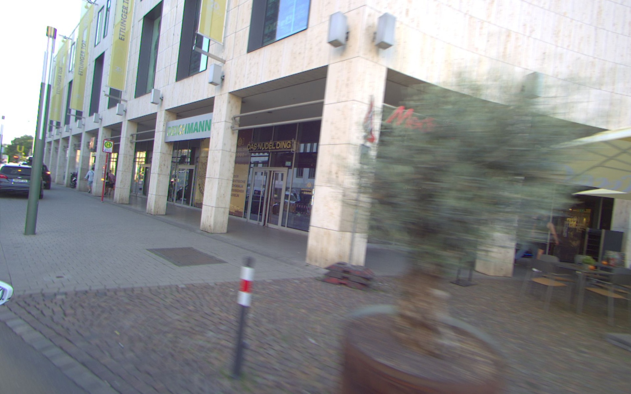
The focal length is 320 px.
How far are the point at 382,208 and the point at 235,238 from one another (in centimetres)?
815

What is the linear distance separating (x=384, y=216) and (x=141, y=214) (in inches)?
552

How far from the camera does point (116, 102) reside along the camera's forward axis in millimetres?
19984

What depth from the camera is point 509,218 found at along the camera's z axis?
5.15ft

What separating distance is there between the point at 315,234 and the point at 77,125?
24.9m

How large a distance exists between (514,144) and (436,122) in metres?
0.40

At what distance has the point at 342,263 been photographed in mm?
6625

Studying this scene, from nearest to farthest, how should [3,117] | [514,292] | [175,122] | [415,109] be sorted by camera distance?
[415,109] < [514,292] < [175,122] < [3,117]

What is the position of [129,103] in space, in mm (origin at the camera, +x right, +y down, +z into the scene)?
(-9717, -5101, 16806)

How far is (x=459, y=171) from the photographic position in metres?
1.50

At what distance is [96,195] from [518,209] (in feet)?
79.0

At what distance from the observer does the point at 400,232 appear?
1.67 m

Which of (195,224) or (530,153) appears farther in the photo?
(195,224)

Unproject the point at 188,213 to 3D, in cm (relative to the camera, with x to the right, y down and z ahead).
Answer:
(-634, 37, 1604)

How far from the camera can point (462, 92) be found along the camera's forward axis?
1.34 meters

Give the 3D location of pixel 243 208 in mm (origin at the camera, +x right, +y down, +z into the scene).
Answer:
(-3345, 120, 14809)

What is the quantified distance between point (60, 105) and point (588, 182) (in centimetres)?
3986

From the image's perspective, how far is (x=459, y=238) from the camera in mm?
1529

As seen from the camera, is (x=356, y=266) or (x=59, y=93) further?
(x=59, y=93)

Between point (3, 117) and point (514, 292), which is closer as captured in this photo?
point (514, 292)

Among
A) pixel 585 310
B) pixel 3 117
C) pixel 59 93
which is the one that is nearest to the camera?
pixel 585 310

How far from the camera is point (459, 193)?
1510mm

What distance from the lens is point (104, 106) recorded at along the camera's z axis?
67.1 ft
